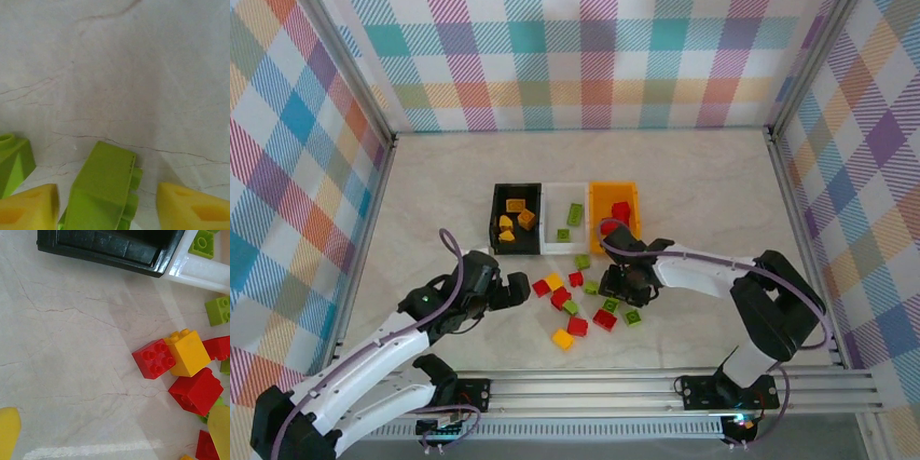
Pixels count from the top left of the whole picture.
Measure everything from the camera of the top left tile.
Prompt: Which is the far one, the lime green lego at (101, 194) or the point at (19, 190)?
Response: It would be the point at (19, 190).

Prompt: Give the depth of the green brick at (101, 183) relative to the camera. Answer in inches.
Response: The camera is 2.9 in from the green brick at (101, 183).

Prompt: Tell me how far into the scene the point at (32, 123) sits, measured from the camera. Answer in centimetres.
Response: About 10.1 cm from the camera.

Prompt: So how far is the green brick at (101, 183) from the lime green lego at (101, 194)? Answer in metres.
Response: Best guess: 0.005 m.

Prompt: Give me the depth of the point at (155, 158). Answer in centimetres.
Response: Roughly 9.3 cm.

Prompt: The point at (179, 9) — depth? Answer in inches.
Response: It's about 2.7 in away.

